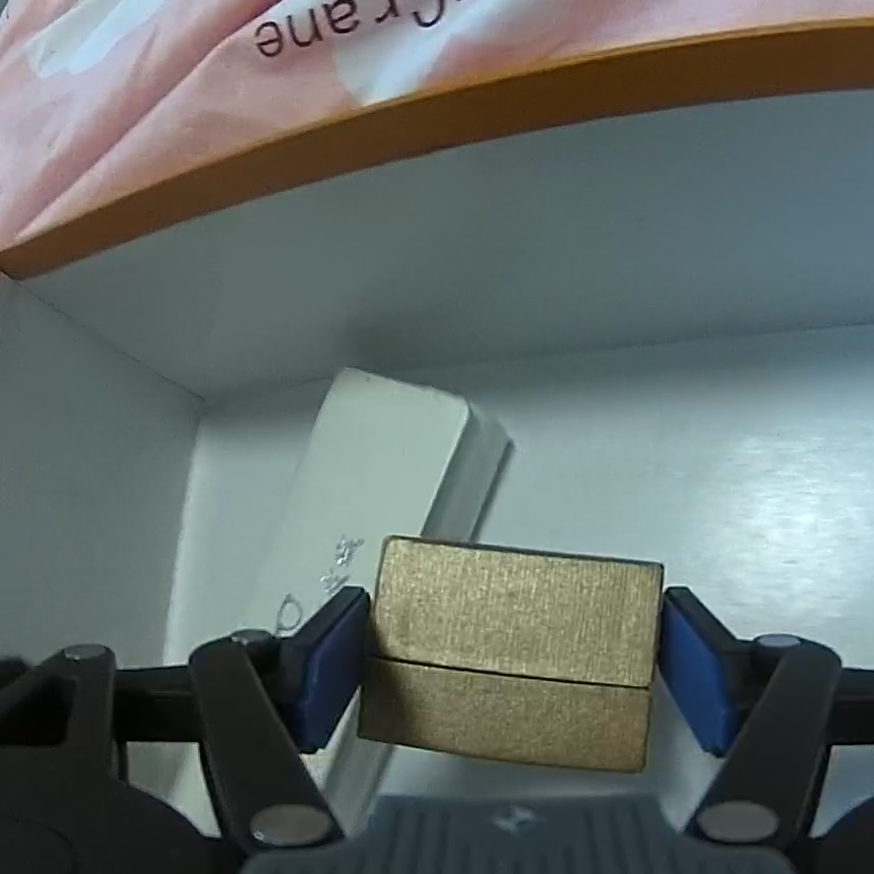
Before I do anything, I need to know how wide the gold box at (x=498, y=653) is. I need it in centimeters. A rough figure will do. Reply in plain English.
Approximately 5 cm.
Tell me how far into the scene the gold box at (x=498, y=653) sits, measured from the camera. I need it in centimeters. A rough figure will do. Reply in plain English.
Looks like 13 cm.
